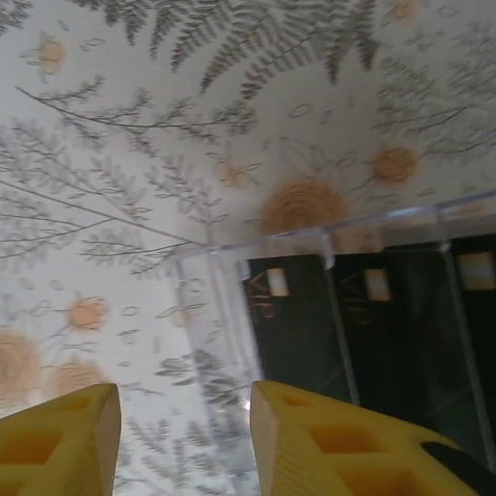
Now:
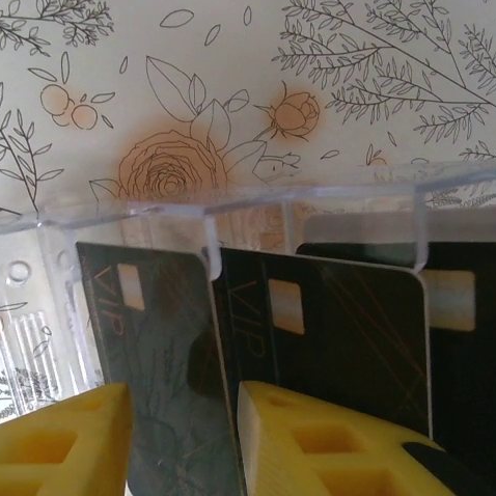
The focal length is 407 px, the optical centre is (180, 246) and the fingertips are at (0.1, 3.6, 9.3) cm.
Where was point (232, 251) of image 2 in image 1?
[341, 256]
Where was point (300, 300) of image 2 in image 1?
[386, 279]
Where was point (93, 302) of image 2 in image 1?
[249, 299]
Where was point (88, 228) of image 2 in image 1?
[246, 252]
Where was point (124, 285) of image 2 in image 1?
[271, 283]
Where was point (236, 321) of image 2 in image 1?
[345, 302]
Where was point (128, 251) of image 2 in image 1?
[272, 260]
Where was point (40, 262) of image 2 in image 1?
[214, 275]
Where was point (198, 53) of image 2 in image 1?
[317, 131]
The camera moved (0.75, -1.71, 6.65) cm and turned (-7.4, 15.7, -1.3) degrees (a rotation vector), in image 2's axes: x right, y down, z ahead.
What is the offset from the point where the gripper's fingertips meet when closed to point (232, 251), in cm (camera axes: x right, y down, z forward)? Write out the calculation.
Match in image 1: (341, 256)
Lens distortion: small
Without the rotation = (341, 256) rotated by (7.4, -15.7, 1.3) degrees = (223, 206)
Shift in y = 206 - 251 = -45 px
Pixels from centre = 206 - 246 = -40 px
Depth = (focal length * move down - pixels from centre * move ahead) / shift = (407 * (-1.71) - (-40) * 6.65) / (-45) = (-695.97 - (-266)) / (-45) = -429.97 / (-45) = 9.6 cm
Right of the camera = (x - centre x) * depth / focal length = (232 - 180) * 9.6 / 407 = 1.2 cm
Down from the camera = (y - centre y) * depth / focal length = (251 - 246) * 9.6 / 407 = 0.1 cm
Offset = (right, down, depth) - fingertips = (1.2, 0.1, 9.6) - (0.1, 3.6, 9.3) = (1.1, -3.5, 0.3) cm
If I closed now, would that point be between the fingertips? no
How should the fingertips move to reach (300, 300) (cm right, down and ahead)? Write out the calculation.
Match in image 1: (386, 279)
Lens distortion: small
Without the rotation = (386, 279) rotated by (7.4, -15.7, 1.3) degrees = (260, 228)
Shift in y = 228 - 300 = -72 px
Pixels from centre = 228 - 246 = -18 px
Depth = (focal length * move down - pixels from centre * move ahead) / shift = (407 * (-1.71) - (-18) * 6.65) / (-72) = (-695.97 - (-119.7)) / (-72) = -576.27 / (-72) = 8.0 cm
Right of the camera = (x - centre x) * depth / focal length = (300 - 180) * 8.0 / 407 = 2.4 cm
Down from the camera = (y - centre y) * depth / focal length = (300 - 246) * 8.0 / 407 = 1.1 cm
Offset = (right, down, depth) - fingertips = (2.4, 1.1, 8.0) - (0.1, 3.6, 9.3) = (2.3, -2.5, -1.3) cm
If I closed now, would that point be between the fingertips? no
